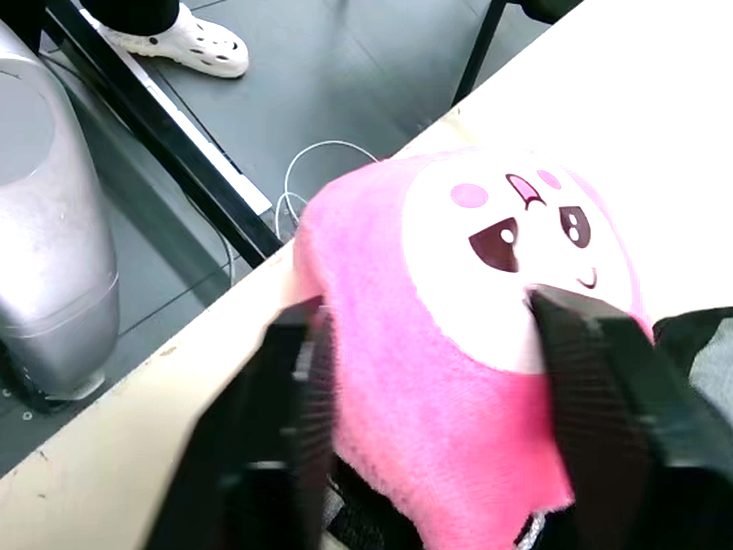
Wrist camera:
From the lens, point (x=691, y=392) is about 6.3 cm away.
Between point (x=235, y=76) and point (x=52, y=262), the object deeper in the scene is point (x=235, y=76).
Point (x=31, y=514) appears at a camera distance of 9.9 cm.
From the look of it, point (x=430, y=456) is 8.5 cm from the camera.
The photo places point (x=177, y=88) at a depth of 100.5 cm.
